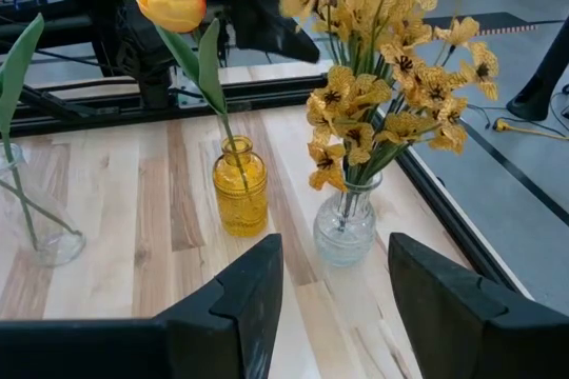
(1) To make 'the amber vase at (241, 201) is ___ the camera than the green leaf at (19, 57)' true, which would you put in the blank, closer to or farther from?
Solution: farther from
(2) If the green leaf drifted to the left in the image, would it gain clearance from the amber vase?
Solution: yes
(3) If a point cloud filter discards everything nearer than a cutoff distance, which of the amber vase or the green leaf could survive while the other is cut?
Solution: the amber vase
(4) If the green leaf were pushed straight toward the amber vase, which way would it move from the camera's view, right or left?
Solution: right
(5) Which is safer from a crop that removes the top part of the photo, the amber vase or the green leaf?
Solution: the amber vase
